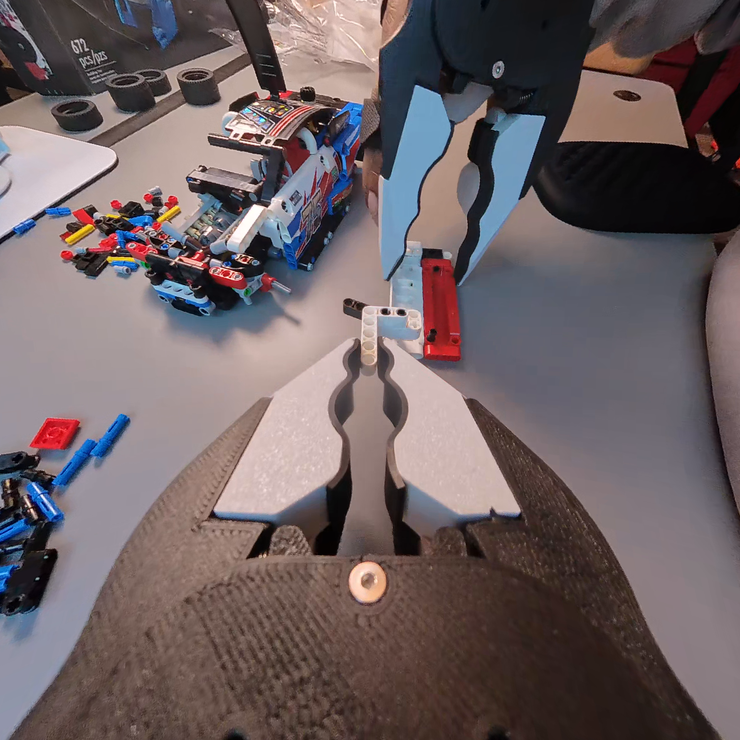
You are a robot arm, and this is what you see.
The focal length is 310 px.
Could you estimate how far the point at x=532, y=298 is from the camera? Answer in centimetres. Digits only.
23.3
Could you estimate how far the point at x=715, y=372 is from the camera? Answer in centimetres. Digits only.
18.9
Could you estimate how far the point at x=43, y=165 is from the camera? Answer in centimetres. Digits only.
29.6
